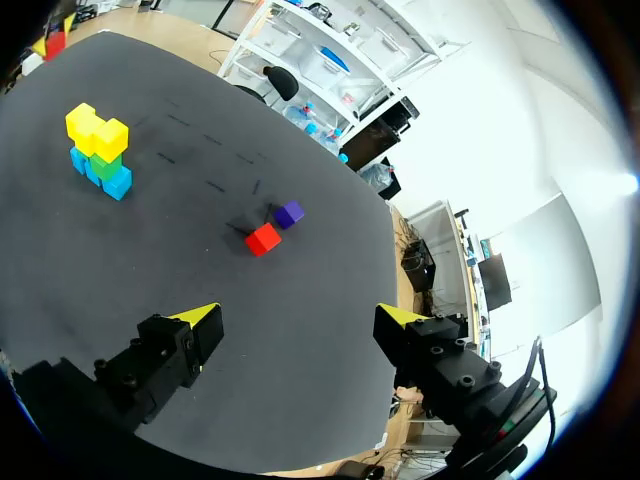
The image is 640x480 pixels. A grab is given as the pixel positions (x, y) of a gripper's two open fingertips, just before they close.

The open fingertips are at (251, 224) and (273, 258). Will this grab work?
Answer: Yes

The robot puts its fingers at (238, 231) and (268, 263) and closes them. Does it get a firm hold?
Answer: Yes

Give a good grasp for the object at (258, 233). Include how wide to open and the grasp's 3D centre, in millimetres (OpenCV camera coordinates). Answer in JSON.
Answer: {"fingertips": [[249, 227], [270, 257]], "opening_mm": 51, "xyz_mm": [-63, 14, 286]}

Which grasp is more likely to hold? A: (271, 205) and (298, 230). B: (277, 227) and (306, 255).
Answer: A

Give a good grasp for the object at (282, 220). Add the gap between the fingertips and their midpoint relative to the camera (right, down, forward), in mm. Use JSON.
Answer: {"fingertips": [[276, 204], [295, 229]], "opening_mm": 50, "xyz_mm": [-31, -25, 336]}

